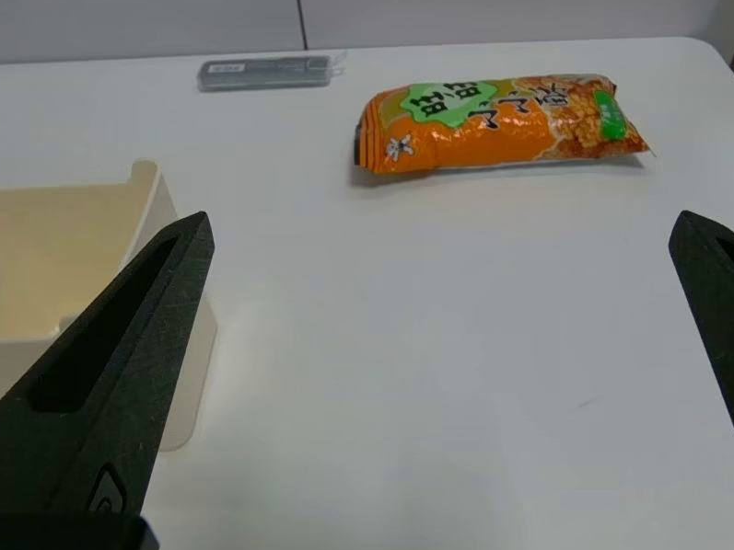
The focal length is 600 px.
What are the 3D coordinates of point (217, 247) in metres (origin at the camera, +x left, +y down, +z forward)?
(0.104, -0.019, 0.421)

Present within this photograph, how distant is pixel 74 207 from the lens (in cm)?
31.3

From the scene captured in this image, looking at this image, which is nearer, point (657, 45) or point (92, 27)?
point (657, 45)

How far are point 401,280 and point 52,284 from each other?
0.207 meters

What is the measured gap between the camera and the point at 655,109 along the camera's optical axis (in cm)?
49.3

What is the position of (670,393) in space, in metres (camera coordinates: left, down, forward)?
(-0.164, 0.064, 0.317)

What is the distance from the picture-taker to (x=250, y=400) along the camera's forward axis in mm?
337

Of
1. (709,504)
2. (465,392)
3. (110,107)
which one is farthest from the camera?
(110,107)

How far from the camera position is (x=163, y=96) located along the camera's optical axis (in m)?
0.558

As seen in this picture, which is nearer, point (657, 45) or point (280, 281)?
point (280, 281)

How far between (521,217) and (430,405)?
0.532ft

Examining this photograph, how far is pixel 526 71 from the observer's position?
0.554 meters

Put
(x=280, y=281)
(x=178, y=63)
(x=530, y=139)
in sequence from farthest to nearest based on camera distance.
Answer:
(x=178, y=63) → (x=530, y=139) → (x=280, y=281)

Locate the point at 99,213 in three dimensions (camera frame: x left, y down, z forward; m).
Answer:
(0.140, -0.032, 0.315)

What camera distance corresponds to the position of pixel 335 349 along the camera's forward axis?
35.5 cm

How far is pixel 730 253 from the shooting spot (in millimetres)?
101

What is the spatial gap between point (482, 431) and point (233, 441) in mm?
131

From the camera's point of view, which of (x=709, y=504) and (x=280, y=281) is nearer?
(x=709, y=504)

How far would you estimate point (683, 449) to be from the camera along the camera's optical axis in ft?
0.971

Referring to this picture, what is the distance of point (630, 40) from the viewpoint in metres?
0.579

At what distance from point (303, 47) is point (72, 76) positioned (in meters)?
0.228

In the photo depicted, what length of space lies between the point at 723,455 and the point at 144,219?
0.975 feet

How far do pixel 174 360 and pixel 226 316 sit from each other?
0.284 metres
